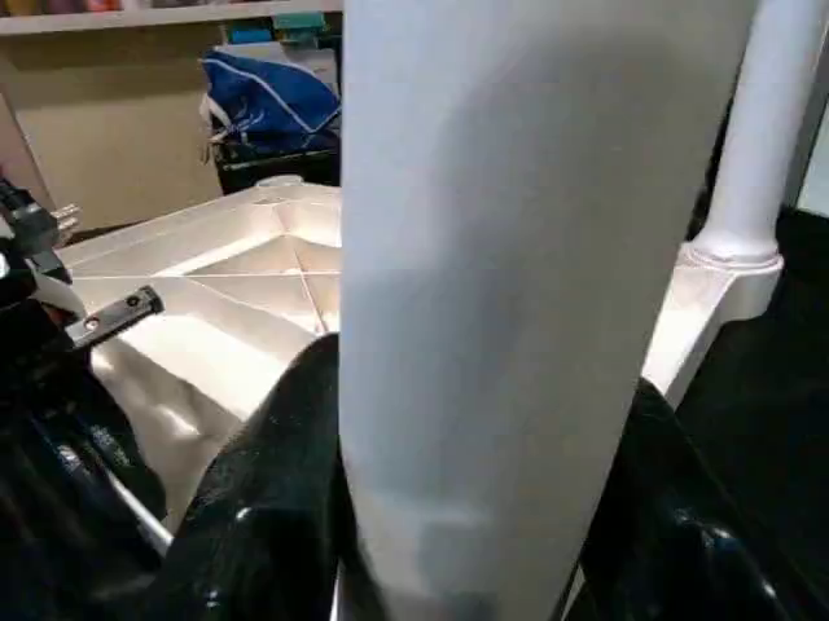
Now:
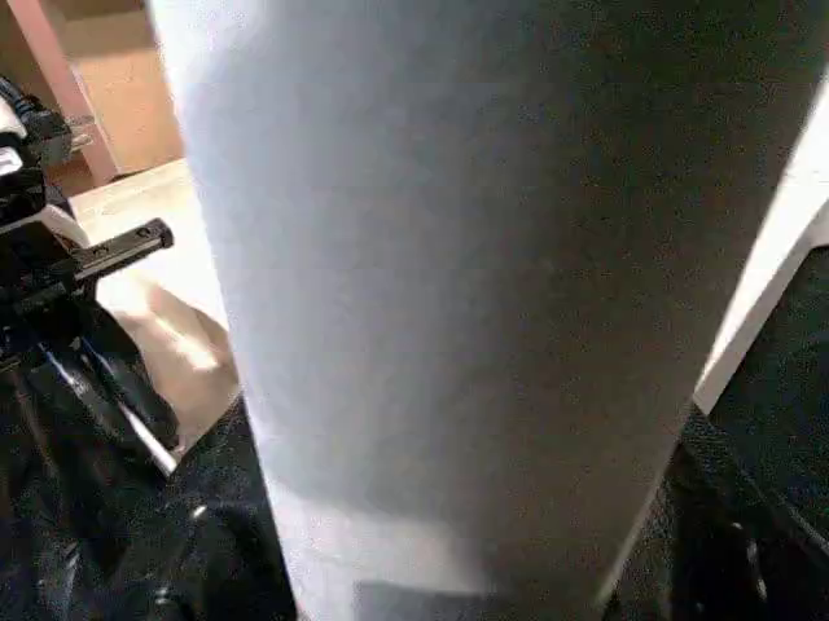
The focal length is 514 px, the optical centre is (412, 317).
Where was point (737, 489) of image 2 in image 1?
on the gripper
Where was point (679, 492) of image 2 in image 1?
on the gripper
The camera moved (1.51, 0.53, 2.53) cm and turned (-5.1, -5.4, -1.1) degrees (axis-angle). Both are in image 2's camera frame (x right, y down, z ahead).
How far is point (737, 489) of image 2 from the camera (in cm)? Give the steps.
Match in image 1: it moves with the camera, so can't triangulate
Depth by eye ≈ 6.6 cm
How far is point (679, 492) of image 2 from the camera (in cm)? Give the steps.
Match in image 1: it moves with the camera, so can't triangulate
Depth by eye ≈ 6.9 cm
